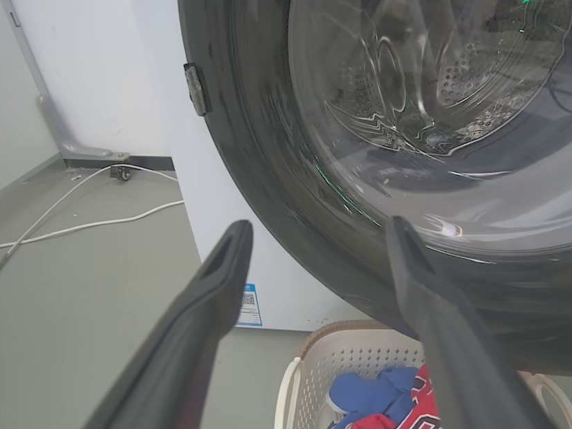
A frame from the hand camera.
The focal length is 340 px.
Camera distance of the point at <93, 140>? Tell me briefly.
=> From where the picture was taken, the point at <93, 140> is about 116.4 cm away.
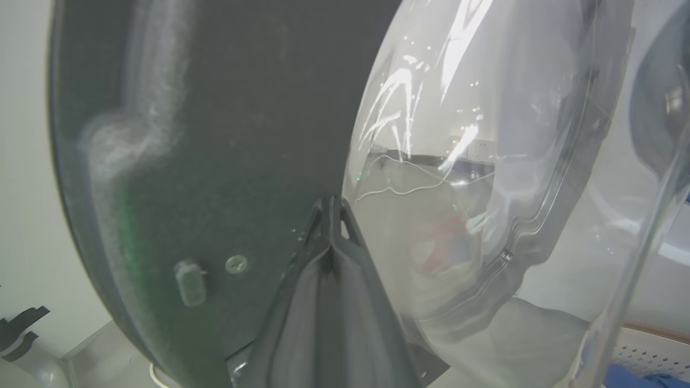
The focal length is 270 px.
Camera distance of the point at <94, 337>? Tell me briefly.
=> From where the picture was taken, the point at <94, 337> is about 45.0 cm away.
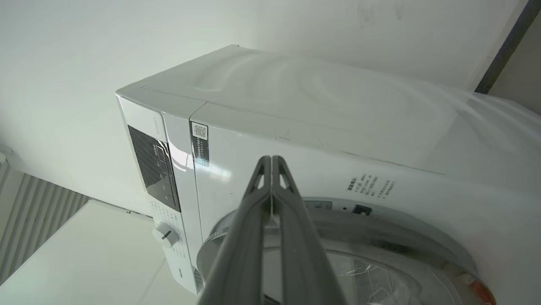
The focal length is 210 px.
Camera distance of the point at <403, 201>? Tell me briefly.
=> From where the picture was taken, the point at <403, 201> is about 24.4 cm away.
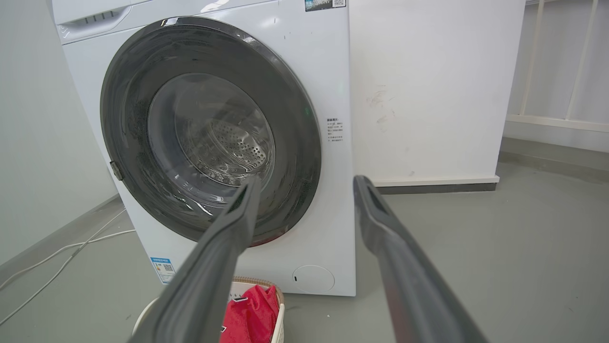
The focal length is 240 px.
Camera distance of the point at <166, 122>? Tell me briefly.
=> From where the picture was taken, the point at <166, 122> is about 55.2 cm away.
